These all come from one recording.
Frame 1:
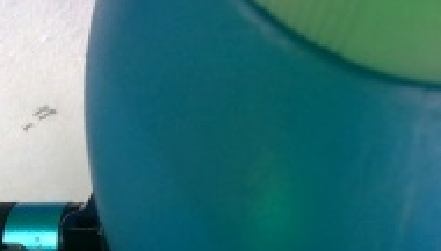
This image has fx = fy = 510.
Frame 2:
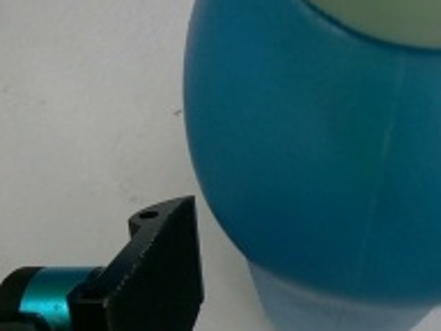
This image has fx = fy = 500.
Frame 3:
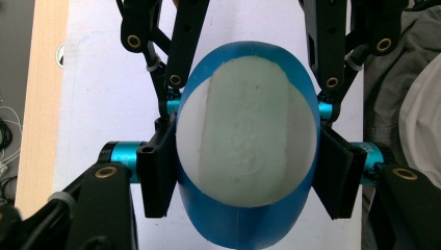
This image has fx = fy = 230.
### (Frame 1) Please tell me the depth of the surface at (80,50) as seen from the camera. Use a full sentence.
The distance between the lens and the surface at (80,50) is 24.0 cm.

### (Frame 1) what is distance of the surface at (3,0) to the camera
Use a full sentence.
The z-distance from the camera to the surface at (3,0) is 24.9 cm.

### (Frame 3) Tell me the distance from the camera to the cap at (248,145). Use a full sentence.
In camera coordinates, the cap at (248,145) has a depth of 6.8 cm.

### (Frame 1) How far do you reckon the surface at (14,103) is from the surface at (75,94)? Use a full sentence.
From the surface at (14,103) to the surface at (75,94) it is 2.7 cm.

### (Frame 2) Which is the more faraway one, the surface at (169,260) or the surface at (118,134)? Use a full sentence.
Of the two, the surface at (169,260) and the surface at (118,134), the farther is the surface at (118,134).

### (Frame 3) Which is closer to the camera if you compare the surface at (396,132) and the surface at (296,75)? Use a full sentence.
Of the surface at (396,132) and the surface at (296,75), the lower depth value goes to the surface at (296,75).

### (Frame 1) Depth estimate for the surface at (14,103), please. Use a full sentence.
The surface at (14,103) appears at a camera distance of 22.3 cm.

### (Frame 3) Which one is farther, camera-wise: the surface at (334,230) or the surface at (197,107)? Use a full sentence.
Of the pair the surface at (334,230) and the surface at (197,107), the one farther out is the surface at (334,230).

